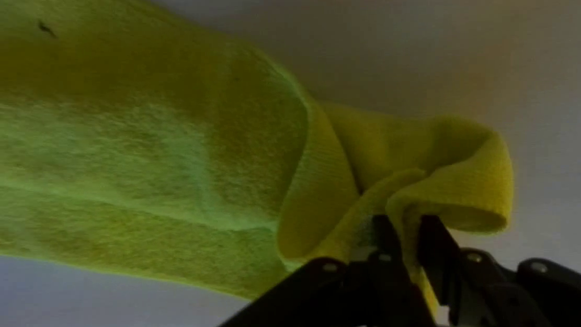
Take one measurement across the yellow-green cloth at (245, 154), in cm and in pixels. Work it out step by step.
Physical span: about 13.7 cm
Opposite edges: (222, 290), (263, 55)
Span in pixels = sqrt((263 - 222)^2 + (290 - 55)^2) = 239 px
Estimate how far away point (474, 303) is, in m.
0.107
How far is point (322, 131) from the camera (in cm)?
17.5
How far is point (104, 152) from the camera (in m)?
0.195
